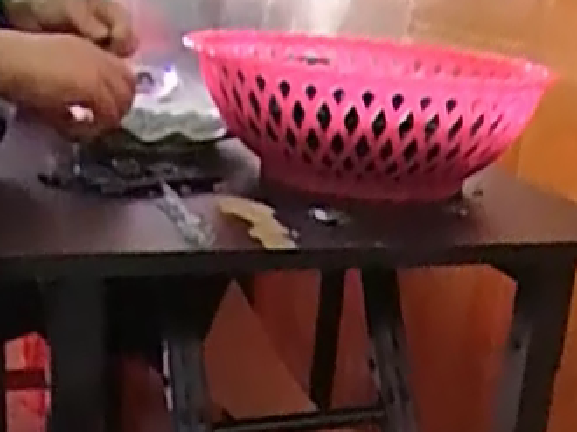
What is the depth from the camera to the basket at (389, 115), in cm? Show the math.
Edges: (183, 43), (550, 78)
Physical span across the view ≈ 32.0 cm
Apparent span = sqrt((550 - 183)^2 + (78 - 43)^2) = 369 px
Focal length ≈ 990 px
Distance from the camera = focal length * physical span / apparent span = 990 * 32.0 / 369 = 85.9 cm
